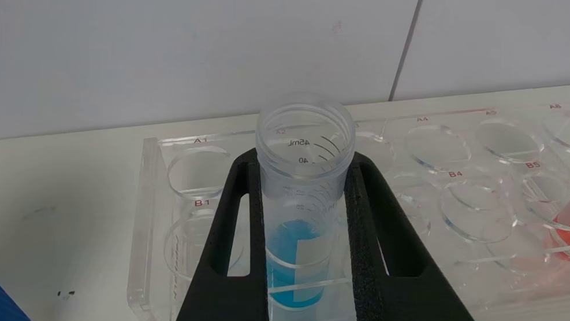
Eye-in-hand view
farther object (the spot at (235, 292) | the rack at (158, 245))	The rack at (158, 245)
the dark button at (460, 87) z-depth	No dark button visible
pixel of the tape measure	No tape measure in this image
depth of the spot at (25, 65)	24 cm
